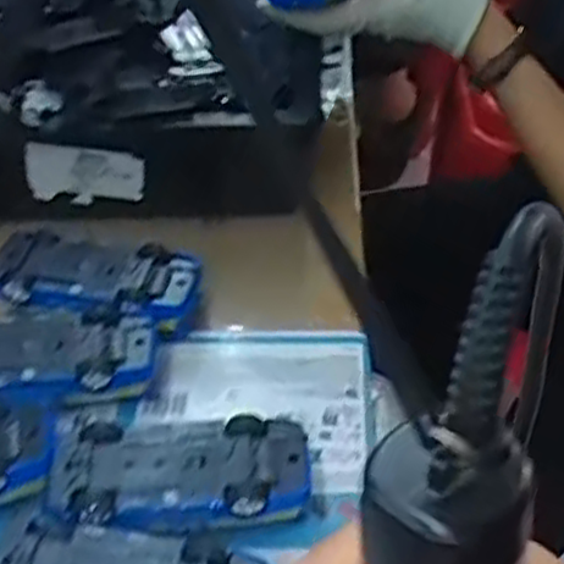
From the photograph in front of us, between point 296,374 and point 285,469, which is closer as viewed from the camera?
point 285,469

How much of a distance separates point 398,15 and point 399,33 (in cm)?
1.8

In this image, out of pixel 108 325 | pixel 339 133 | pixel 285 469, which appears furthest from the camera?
pixel 339 133

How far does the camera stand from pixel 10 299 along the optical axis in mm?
559

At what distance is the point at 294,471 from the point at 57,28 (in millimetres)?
393

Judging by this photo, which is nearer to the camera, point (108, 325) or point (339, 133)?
point (108, 325)

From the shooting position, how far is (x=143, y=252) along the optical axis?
22.35 inches

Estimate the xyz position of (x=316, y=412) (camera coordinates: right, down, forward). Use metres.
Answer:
(0.020, 0.076, 0.514)

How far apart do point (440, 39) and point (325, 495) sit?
1.164 ft

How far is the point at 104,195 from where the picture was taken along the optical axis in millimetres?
642

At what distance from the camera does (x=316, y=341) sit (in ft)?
1.816

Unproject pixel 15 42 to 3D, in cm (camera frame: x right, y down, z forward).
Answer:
(-20.0, -18.0, 66.7)

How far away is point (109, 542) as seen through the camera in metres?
0.418

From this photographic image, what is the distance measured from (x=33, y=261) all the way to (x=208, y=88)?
168 mm

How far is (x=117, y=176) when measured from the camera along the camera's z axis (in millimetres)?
629

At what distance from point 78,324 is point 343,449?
17.4 cm

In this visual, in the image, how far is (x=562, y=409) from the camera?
776mm

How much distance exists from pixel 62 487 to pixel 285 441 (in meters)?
0.113

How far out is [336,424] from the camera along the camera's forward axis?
508 millimetres

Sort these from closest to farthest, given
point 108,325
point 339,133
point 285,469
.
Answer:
point 285,469, point 108,325, point 339,133

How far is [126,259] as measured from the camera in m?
0.566

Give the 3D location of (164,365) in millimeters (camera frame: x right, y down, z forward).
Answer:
(-72, 51, 544)

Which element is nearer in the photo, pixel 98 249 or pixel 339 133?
pixel 98 249
